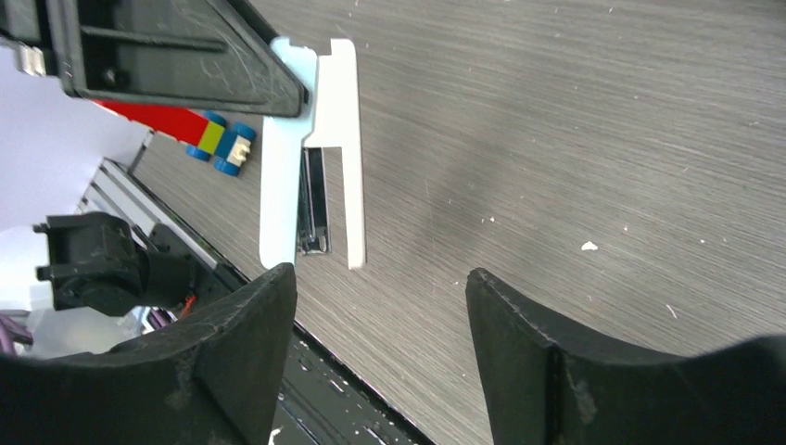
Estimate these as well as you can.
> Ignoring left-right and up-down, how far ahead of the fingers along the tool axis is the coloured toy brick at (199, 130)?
about 10.4in
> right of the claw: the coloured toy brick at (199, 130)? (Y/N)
N
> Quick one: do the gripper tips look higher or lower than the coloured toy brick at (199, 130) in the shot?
lower
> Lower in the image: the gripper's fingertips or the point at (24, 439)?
the point at (24, 439)
